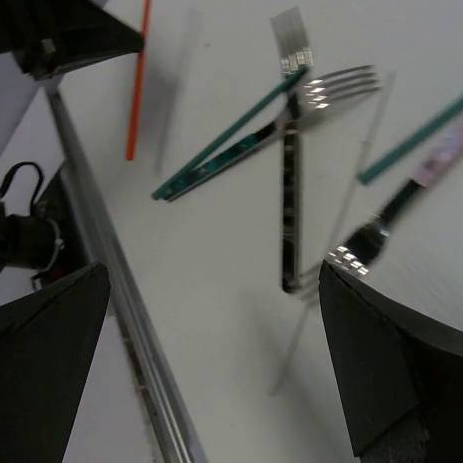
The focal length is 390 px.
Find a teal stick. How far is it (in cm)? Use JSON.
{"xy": [286, 85], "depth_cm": 30.8}
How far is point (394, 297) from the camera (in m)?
0.231
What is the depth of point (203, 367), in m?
0.314
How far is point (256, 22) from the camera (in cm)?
34.7
